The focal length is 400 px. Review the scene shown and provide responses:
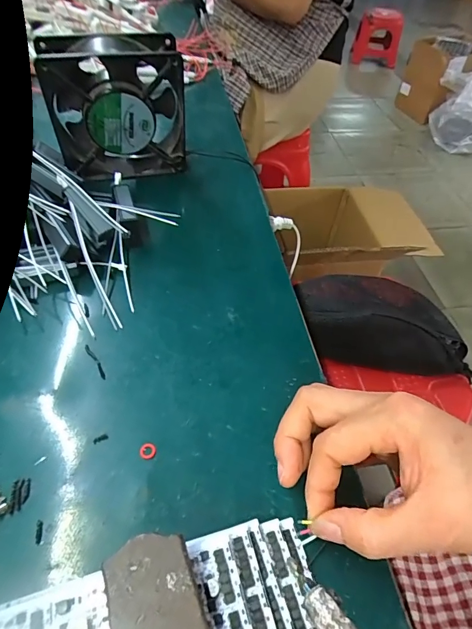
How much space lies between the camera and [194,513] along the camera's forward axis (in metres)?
0.224

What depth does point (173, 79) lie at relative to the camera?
0.342 metres

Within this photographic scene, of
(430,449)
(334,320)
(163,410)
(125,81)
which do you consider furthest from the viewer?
(334,320)

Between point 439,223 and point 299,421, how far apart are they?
1.718m

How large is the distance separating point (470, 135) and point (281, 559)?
239.8cm

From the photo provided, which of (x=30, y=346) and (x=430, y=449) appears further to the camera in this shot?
(x=30, y=346)

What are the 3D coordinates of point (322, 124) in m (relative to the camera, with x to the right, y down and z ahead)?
(0.438, -0.964, 2.010)

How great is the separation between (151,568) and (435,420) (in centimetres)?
14.3

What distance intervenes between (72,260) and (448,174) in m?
2.140

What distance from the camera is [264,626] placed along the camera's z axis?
0.569 feet

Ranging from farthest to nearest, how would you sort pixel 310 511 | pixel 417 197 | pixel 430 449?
pixel 417 197 > pixel 310 511 > pixel 430 449

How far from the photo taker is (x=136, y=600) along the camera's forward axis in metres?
0.154

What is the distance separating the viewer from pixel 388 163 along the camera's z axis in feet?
6.317

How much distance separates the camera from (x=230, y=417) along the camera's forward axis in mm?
259

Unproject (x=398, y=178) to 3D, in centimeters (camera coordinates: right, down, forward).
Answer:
(77.0, -64.7, 187.8)

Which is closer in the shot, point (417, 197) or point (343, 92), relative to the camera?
point (417, 197)

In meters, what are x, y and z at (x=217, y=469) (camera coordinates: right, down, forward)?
(-0.011, 0.094, 0.238)

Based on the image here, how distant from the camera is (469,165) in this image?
2.046 metres

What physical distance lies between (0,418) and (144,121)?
10.83 inches

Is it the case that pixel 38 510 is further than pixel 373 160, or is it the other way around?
pixel 373 160

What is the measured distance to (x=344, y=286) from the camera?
577 millimetres

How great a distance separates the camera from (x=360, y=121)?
2120 mm

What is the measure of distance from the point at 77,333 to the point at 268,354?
0.141m
